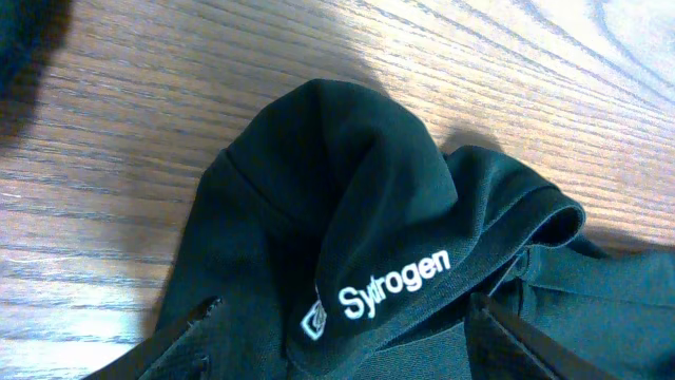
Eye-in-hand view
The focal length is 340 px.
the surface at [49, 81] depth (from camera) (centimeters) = 11.6
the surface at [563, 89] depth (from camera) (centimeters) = 21.5
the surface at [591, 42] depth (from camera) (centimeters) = 22.7
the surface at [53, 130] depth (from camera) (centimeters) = 11.6
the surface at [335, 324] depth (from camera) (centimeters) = 10.4
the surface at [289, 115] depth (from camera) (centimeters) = 12.2
